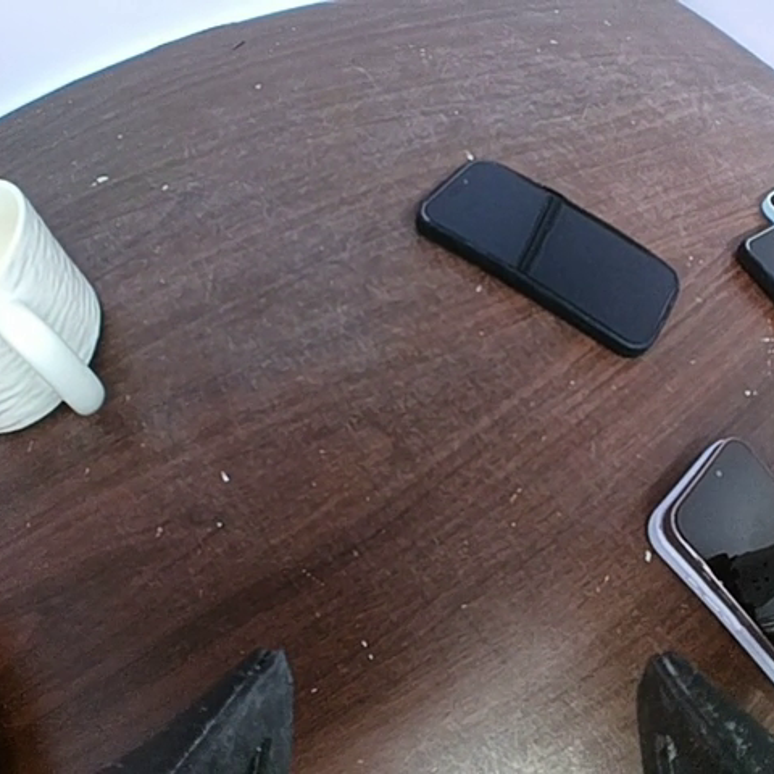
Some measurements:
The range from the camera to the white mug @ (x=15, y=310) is 6.4 inches.
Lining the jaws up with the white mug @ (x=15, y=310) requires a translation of 7.0 inches to the left and 2.1 inches up.
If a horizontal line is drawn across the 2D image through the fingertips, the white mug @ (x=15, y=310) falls above it.
